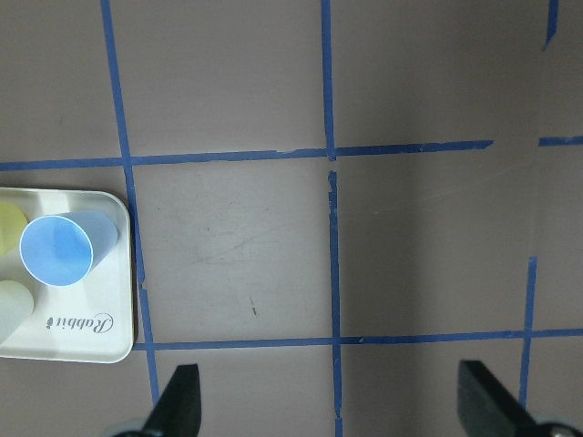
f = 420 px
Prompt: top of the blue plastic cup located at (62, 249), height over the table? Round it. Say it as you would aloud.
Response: eight centimetres

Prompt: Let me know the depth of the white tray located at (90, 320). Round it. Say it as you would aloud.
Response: fifty-four centimetres

